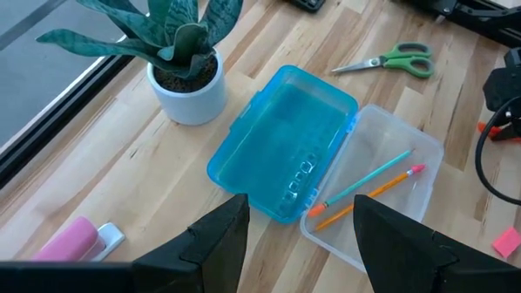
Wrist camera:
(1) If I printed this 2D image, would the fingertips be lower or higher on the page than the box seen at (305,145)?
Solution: Lower
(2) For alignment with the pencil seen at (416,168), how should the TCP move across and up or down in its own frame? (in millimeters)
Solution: Right: 184 mm, then down: 95 mm
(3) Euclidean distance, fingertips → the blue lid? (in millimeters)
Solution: 291 mm
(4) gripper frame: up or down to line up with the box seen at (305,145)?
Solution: Down
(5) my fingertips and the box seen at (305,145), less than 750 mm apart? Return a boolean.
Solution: True
